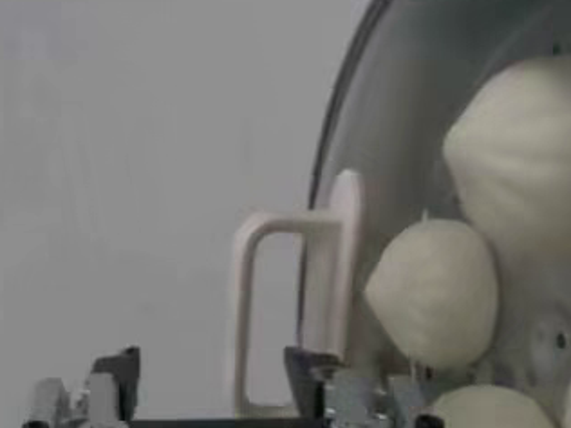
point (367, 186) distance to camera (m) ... 0.350
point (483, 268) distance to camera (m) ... 0.300
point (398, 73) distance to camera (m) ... 0.313
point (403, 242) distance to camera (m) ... 0.328
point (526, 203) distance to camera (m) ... 0.233
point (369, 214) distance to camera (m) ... 0.355
